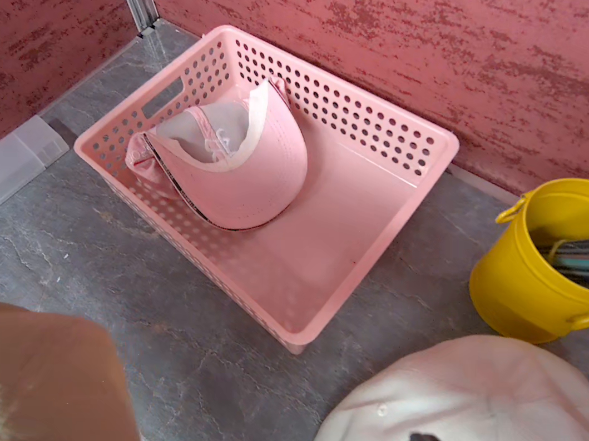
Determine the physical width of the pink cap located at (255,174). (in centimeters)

approx. 15.9 cm

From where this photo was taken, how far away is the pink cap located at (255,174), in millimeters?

approx. 454 mm

